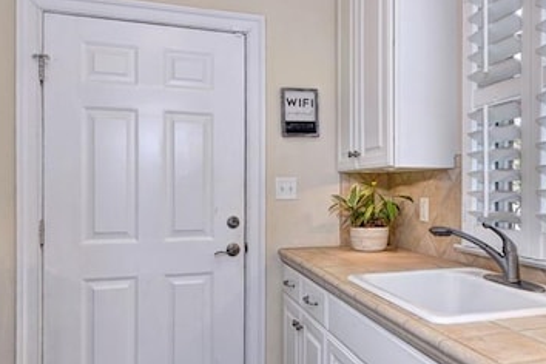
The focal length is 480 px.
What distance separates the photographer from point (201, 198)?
2445mm

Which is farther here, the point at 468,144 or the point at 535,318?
the point at 468,144

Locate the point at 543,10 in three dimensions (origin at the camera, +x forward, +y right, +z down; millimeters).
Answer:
(1385, 798, -505)

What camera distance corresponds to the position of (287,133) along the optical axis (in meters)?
2.54

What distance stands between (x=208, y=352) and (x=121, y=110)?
1231 mm

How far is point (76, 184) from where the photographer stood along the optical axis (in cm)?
233

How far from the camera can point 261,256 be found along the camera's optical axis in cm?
247

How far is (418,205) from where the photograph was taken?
223 centimetres

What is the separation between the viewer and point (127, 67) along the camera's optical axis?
7.93 ft

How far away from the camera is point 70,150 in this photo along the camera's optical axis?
2.34 meters

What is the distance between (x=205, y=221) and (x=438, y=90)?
1257mm

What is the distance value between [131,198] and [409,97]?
1.35 m

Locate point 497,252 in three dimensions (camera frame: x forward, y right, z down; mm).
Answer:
(1435, 708, 220)

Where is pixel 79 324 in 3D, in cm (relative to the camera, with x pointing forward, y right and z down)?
(231, -87, 66)

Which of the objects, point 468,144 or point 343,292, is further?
point 468,144

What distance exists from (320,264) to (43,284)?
4.12 feet

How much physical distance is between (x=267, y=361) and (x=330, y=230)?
76 cm

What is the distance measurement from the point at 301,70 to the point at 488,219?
1.35 metres

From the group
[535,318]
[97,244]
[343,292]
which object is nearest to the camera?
[535,318]

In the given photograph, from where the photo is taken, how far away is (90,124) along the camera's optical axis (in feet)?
7.76

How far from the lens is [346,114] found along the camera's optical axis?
7.92 feet

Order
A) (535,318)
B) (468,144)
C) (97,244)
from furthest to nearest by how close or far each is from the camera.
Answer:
(97,244) → (468,144) → (535,318)

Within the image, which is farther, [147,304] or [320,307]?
[147,304]
